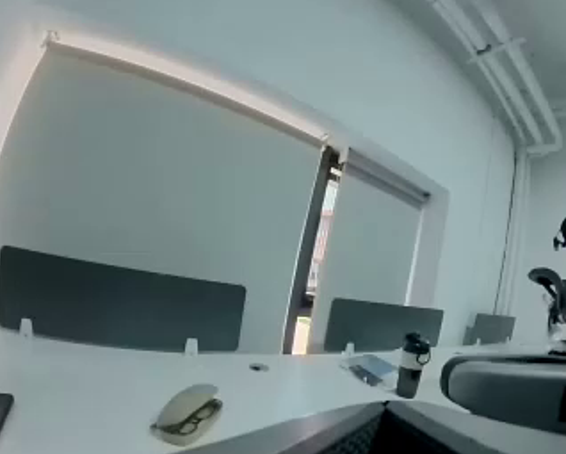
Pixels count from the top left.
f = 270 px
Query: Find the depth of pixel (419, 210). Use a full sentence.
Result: Judging by eye, pixel (419, 210) is 170 cm from the camera.
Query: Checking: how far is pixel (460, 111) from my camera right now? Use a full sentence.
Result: The z-distance from the camera to pixel (460, 111) is 166 cm.
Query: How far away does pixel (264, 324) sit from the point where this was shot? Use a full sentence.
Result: Judging by eye, pixel (264, 324) is 118 cm from the camera.
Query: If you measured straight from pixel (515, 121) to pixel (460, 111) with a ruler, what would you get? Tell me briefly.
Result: Straight-line distance, pixel (515, 121) to pixel (460, 111): 90 cm.
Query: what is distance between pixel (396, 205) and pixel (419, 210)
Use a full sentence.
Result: distance from pixel (396, 205) to pixel (419, 210) is roughly 24 cm
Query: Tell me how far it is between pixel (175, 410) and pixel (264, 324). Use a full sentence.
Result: In the real scene, pixel (175, 410) and pixel (264, 324) are separated by 70 cm, point to point.
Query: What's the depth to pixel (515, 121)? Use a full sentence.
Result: The estimated depth of pixel (515, 121) from the camera is 188 cm.
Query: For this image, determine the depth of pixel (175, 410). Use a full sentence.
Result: The camera sees pixel (175, 410) at a depth of 49 cm.
